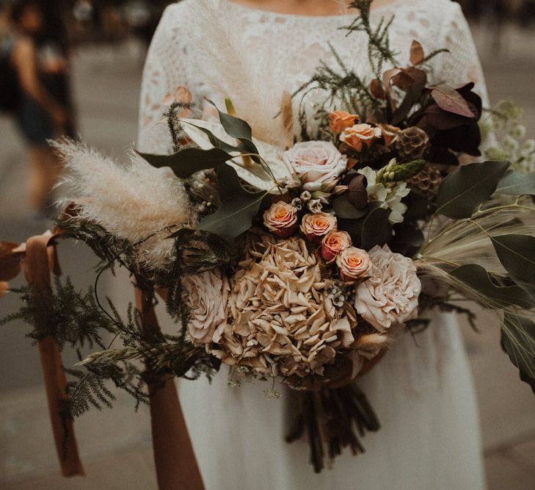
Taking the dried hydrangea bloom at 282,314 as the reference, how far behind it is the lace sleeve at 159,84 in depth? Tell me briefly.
Around 37 cm deeper.

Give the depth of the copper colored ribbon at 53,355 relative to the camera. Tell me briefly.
I'd estimate 118 cm.

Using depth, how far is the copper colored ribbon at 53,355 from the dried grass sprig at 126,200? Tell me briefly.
The distance is about 28 cm.

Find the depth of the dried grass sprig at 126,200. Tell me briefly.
101 cm.

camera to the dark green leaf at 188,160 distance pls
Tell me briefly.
Maybe 99 cm.

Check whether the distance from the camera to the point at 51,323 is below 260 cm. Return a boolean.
True

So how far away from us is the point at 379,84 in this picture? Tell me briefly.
The camera is 113 cm from the point at 379,84.

